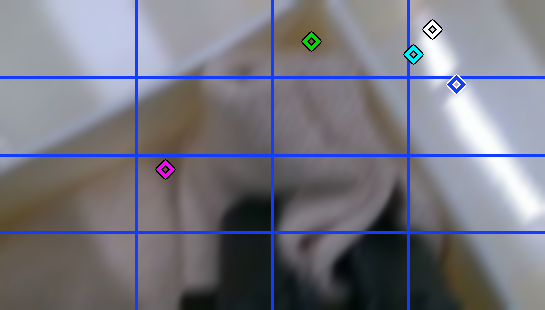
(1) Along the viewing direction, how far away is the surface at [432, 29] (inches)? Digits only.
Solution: 5.4
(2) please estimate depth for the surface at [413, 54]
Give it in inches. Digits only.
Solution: 5.4
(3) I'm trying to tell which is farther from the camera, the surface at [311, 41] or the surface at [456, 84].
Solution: surface at [456, 84]
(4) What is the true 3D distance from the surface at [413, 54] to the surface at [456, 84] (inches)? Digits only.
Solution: 0.4
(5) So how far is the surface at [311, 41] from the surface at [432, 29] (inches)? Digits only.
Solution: 2.1
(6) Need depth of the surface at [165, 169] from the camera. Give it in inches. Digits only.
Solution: 3.8
